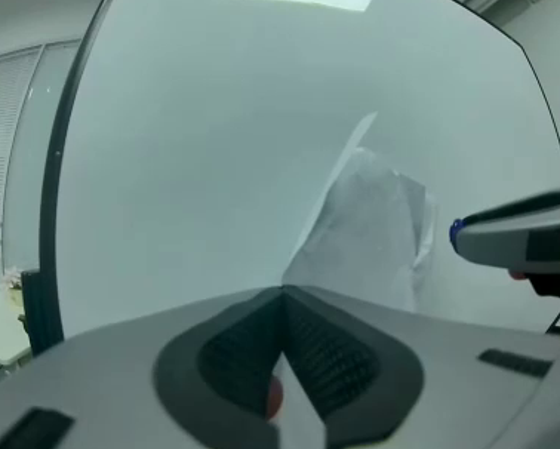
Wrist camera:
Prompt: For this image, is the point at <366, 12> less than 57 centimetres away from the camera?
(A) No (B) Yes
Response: B

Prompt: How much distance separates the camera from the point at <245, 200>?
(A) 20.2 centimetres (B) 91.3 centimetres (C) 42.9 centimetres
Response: A

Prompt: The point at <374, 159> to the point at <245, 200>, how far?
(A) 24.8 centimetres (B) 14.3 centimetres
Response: B

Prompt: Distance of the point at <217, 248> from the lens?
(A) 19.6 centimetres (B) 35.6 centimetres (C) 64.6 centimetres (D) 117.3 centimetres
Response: A

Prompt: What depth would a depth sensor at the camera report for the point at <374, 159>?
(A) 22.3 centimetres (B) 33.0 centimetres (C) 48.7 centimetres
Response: A

